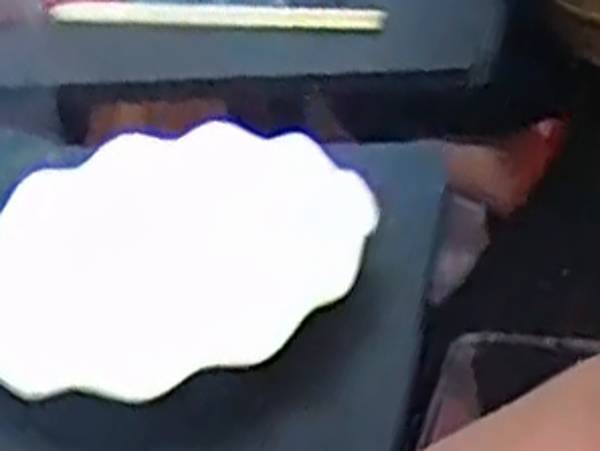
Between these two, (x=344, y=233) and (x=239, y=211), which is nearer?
(x=344, y=233)

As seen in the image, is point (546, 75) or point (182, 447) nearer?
point (182, 447)

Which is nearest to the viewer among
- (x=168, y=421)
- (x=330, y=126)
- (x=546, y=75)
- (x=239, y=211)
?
(x=168, y=421)

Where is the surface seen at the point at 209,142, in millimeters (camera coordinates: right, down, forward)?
(-46, -42, 597)

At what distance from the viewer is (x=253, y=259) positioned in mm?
541

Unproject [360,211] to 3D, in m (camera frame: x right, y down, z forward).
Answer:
(0.028, -0.006, 0.527)

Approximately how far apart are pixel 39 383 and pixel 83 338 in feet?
0.09

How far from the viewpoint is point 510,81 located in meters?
1.03

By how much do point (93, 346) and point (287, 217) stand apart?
107 mm

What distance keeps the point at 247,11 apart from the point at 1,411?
0.36 m

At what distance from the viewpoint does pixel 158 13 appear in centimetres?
78.4

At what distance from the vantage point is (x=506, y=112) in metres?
1.10

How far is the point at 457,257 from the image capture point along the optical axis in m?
1.49

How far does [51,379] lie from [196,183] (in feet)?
0.41

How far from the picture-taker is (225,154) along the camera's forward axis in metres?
0.59

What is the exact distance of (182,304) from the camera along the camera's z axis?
0.54 m

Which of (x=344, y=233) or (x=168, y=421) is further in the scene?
(x=344, y=233)

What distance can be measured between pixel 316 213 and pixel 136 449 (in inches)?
5.58

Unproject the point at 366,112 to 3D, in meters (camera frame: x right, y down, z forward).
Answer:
(0.042, -0.072, 0.736)

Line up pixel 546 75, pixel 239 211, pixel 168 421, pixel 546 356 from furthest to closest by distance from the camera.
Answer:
pixel 546 75 → pixel 546 356 → pixel 239 211 → pixel 168 421

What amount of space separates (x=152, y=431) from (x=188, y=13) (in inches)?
14.82

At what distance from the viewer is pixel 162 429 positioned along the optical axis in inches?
18.27

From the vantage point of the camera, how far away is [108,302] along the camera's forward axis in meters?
0.55
